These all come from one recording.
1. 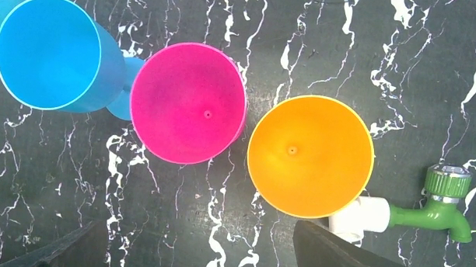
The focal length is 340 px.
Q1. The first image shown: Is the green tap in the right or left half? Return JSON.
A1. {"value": "right"}

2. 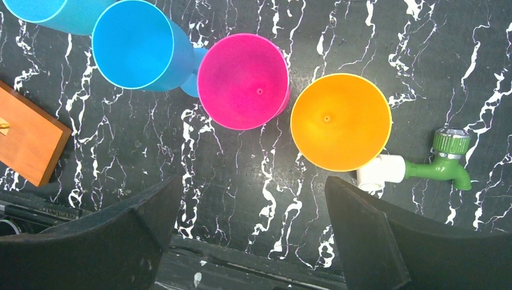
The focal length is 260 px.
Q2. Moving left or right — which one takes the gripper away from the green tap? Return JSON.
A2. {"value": "left"}

